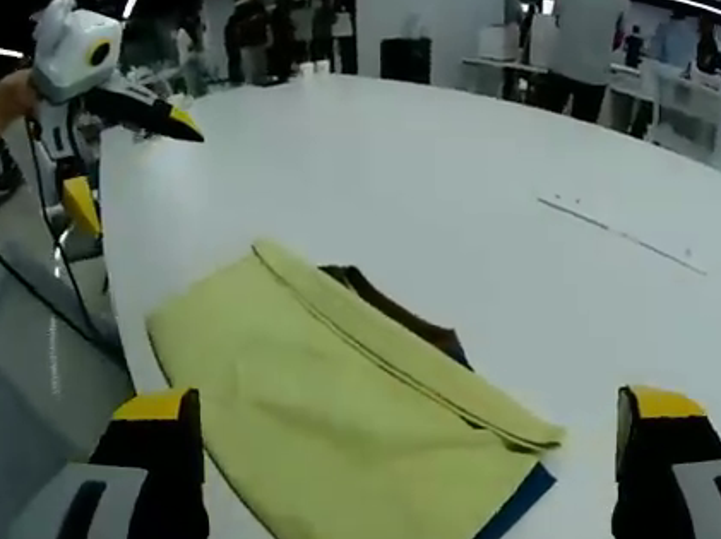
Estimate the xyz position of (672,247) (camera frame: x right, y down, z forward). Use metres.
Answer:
(0.437, -0.020, 0.372)

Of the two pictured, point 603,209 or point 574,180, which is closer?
point 603,209

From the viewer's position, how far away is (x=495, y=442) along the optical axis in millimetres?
218

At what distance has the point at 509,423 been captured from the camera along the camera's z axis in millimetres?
222

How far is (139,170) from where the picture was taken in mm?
752

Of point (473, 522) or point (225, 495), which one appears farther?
point (225, 495)

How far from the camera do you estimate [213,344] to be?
1.012 ft

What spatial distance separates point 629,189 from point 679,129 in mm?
1374

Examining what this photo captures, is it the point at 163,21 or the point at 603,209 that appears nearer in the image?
the point at 603,209

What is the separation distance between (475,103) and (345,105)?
41.3 centimetres

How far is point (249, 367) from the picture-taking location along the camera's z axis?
291 millimetres

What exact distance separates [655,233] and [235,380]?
0.565 meters

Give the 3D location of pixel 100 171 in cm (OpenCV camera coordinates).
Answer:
(-74.9, -24.7, 80.4)

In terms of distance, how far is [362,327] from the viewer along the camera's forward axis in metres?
0.313

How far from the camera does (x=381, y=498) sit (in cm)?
19.6

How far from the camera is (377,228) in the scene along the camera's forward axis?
0.467 meters

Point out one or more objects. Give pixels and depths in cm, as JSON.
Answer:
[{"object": "template", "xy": [511, 519], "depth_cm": 17.6}, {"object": "garment", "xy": [329, 423], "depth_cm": 24.6}]

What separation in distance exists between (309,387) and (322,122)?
2.597 feet
